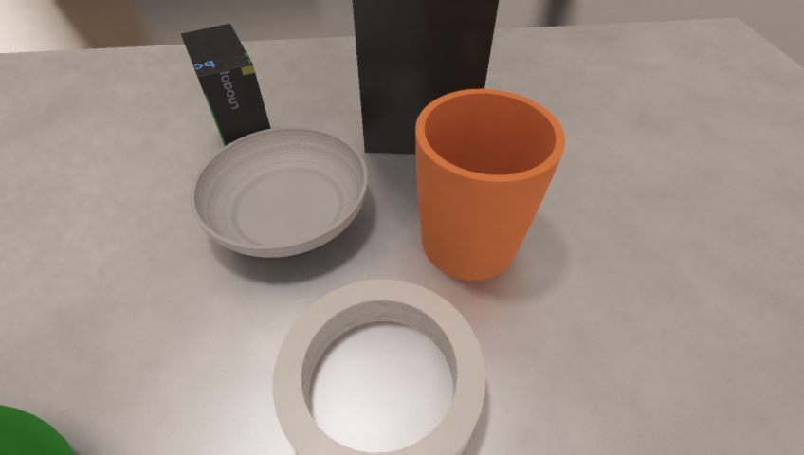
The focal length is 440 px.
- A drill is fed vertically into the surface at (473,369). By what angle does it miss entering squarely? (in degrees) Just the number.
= 0
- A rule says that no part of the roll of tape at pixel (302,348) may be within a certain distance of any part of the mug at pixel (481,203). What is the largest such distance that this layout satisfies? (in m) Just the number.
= 0.028
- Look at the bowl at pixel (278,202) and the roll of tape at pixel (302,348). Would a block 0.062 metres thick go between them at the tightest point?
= Nope
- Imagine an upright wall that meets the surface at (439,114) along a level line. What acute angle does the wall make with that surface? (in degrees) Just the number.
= 2
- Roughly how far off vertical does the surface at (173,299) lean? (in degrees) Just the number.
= 90
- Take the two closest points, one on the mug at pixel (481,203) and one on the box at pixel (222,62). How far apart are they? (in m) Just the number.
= 0.125
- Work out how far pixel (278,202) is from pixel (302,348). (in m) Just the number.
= 0.124
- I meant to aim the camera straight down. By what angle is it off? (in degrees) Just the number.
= 40
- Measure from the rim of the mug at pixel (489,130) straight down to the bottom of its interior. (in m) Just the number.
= 0.084
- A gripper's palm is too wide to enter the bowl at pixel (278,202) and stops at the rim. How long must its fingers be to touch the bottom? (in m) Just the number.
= 0.026
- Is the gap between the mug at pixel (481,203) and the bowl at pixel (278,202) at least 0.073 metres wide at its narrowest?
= Nope
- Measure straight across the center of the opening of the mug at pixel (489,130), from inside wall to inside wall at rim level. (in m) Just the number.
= 0.067
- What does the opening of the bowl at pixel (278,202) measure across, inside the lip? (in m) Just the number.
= 0.108
